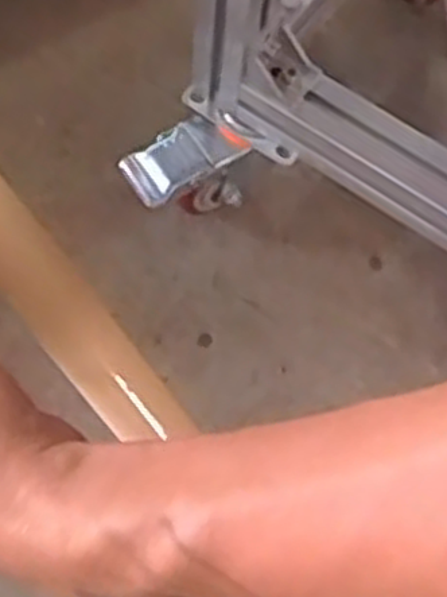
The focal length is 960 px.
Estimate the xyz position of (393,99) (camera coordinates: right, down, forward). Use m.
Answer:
(0.139, -0.164, 0.804)

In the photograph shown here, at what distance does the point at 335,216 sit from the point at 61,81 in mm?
255

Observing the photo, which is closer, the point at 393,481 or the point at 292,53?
the point at 393,481

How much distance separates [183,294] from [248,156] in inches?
4.49

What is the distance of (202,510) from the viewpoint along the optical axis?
0.214 meters

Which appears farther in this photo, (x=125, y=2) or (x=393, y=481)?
(x=125, y=2)

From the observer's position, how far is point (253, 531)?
0.207 meters

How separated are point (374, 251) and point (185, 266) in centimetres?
14.8

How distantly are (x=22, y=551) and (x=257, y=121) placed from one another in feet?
1.549

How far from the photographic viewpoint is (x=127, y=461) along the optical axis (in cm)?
24.2

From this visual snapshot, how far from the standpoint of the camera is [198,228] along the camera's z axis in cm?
74.5

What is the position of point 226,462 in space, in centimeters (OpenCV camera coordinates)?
(0.1, 3.8, 22.2)

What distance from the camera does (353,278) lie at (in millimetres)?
746

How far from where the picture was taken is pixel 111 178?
0.764 metres

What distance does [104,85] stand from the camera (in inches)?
31.31

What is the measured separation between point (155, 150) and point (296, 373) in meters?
0.196

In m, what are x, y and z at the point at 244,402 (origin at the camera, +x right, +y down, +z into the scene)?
(0.015, 0.077, 0.714)

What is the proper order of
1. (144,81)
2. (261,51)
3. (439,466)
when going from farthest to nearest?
1. (144,81)
2. (261,51)
3. (439,466)

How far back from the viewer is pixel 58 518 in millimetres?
235

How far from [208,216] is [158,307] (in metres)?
0.085

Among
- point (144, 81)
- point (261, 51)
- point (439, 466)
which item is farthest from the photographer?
point (144, 81)

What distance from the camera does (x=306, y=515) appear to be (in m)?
0.201
